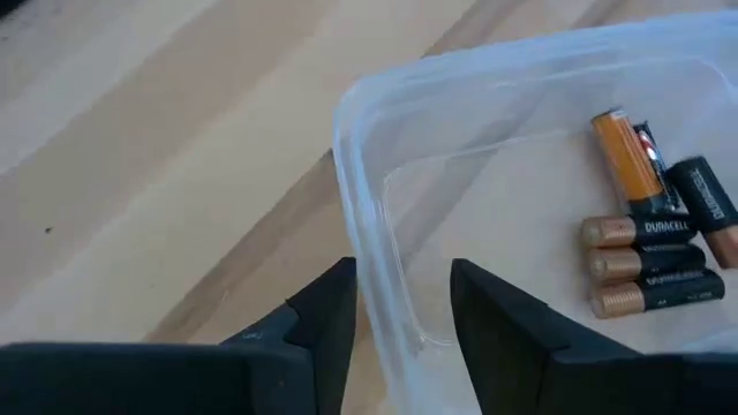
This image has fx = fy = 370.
Q1. distance camera pixel (712, 67)
A) 8.2 centimetres
B) 18.4 centimetres
C) 12.3 centimetres
A1. B) 18.4 centimetres

Q2. From where this photo was taken, how far away is pixel (157, 48)?
A) 9.5 centimetres
B) 15.5 centimetres
A2. B) 15.5 centimetres

Q3. Can you tell if pixel (112, 20) is more than 30 centimetres away from the camera?
A) No
B) Yes
A3. A) No

Q4. Distance of pixel (466, 317) from the lens?
A) 9.4 centimetres
B) 17.3 centimetres
C) 32.0 centimetres
A4. A) 9.4 centimetres

Q5. camera to pixel (215, 307) distance pls
A) 7.0 centimetres
B) 1.7 centimetres
C) 14.3 centimetres
D) 3.4 centimetres
A5. C) 14.3 centimetres

